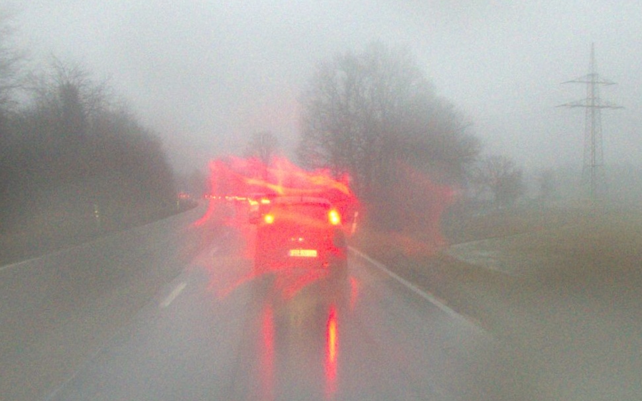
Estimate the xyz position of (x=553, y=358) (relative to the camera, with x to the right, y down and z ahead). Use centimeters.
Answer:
(219, 143, 1016)

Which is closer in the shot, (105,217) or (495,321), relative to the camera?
(495,321)

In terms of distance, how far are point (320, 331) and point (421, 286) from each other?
186 cm

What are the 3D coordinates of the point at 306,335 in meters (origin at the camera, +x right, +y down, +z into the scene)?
(-0.25, 2.17, 18.11)

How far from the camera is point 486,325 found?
13.3 m

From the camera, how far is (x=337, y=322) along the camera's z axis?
18146 mm

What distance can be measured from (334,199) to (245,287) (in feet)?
6.85

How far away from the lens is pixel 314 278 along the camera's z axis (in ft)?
59.5

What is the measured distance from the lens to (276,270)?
18.2m

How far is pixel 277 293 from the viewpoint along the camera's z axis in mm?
18148

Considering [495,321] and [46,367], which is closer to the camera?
[46,367]

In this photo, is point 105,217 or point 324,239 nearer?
point 324,239

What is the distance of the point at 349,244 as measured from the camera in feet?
59.9

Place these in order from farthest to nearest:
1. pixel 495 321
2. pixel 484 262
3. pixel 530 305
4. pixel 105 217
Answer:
pixel 105 217 → pixel 484 262 → pixel 530 305 → pixel 495 321

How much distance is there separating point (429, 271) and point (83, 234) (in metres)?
20.6

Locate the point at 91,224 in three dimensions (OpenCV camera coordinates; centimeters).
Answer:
(-847, 84, 3944)

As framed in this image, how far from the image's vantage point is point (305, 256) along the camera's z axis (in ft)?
59.6

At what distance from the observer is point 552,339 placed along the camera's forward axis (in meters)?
11.2

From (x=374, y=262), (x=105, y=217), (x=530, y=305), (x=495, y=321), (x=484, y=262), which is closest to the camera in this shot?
(x=495, y=321)

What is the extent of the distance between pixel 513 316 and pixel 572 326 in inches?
37.3

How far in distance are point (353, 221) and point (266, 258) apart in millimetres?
1592

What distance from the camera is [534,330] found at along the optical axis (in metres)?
12.1

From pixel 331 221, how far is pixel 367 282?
3.79 ft
